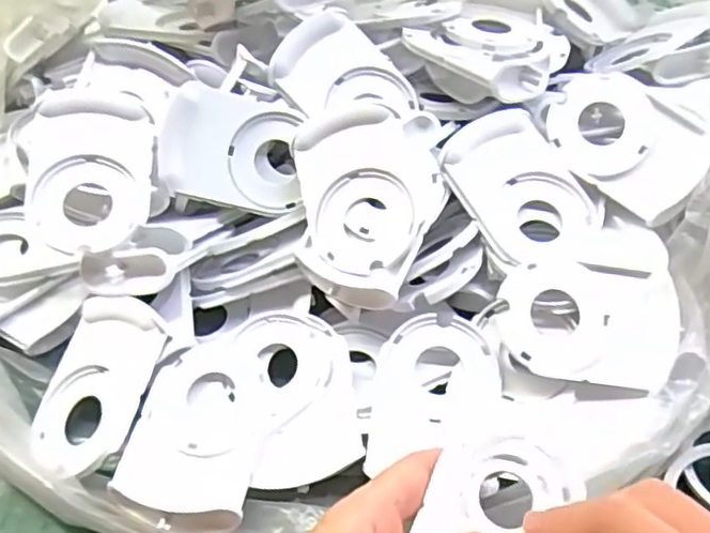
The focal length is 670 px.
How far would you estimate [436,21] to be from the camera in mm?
384

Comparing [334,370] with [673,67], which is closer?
[334,370]

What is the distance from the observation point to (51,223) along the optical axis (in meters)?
0.328

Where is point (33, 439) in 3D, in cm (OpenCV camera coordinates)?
(-14.8, 8.0, 31.3)

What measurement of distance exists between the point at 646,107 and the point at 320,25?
0.588 feet

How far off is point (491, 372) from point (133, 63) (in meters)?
0.256

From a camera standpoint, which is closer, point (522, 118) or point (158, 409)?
point (158, 409)

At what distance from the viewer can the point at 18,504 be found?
0.307 metres

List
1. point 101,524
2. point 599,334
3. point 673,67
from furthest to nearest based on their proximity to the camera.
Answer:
point 673,67
point 599,334
point 101,524

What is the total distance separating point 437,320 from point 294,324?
70mm

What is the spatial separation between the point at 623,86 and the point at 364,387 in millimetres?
206

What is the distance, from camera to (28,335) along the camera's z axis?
35.4cm

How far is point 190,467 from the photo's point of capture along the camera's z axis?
0.965ft

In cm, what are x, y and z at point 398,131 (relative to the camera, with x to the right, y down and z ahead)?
(2.2, -6.8, 33.7)

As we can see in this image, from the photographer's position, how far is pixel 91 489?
293 mm

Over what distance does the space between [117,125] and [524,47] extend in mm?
224

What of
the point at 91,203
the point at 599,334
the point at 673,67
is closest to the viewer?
the point at 599,334

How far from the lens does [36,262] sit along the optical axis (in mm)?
376

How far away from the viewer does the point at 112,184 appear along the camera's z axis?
1.115 ft

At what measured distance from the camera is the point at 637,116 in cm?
34.7

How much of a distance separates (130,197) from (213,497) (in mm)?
152

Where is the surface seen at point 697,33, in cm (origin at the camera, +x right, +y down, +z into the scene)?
(20.5, -13.9, 40.1)

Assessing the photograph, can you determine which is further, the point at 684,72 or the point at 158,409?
the point at 684,72
